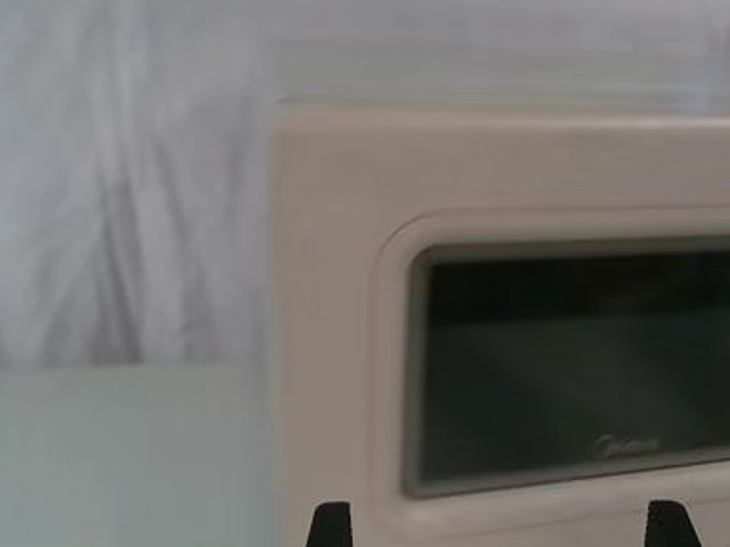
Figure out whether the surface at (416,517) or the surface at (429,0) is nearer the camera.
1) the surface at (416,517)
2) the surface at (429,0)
1
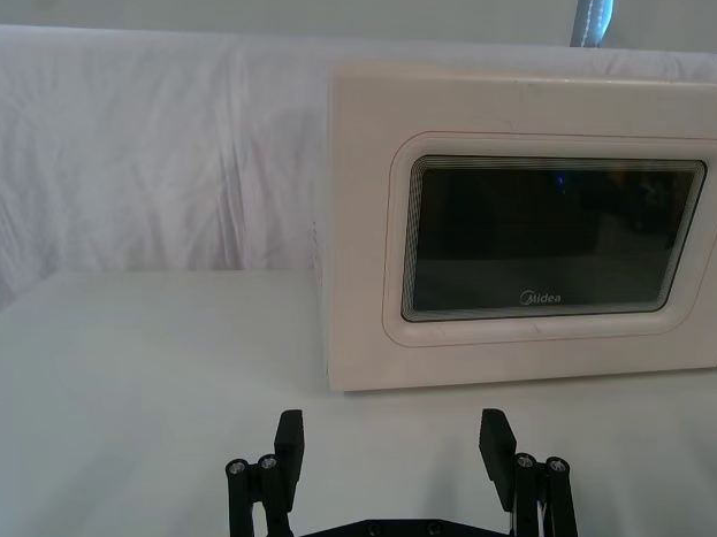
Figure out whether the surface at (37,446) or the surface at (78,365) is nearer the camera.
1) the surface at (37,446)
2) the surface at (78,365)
1
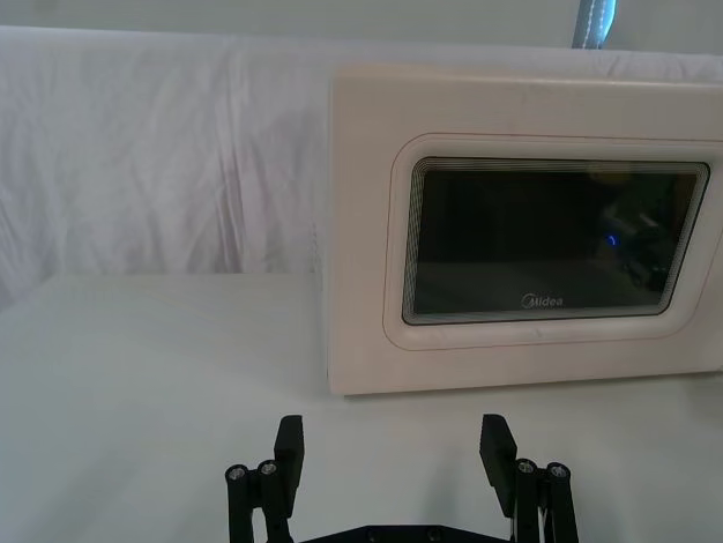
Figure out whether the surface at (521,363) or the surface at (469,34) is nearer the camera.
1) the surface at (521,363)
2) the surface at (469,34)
1
